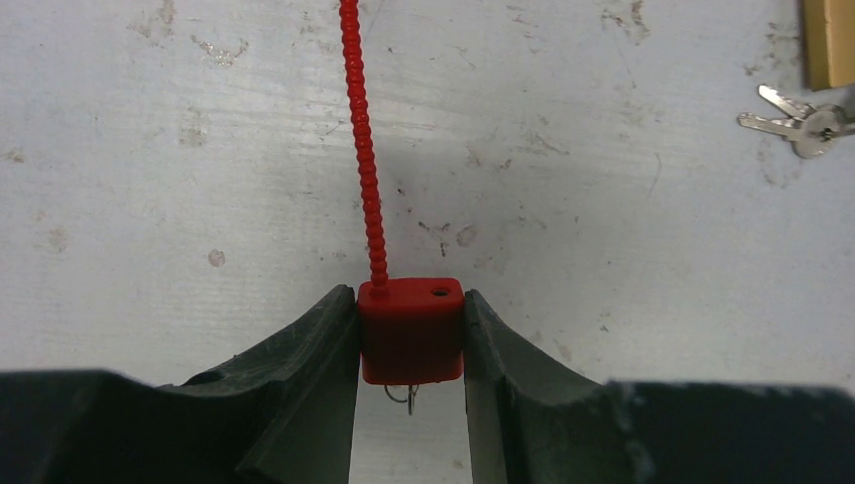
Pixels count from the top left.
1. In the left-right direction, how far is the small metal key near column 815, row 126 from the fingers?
Right: 6.7 inches.
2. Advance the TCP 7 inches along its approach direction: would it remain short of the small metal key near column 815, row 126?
No.
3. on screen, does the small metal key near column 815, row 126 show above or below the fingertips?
Above.
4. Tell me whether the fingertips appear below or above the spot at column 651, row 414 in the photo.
Above.
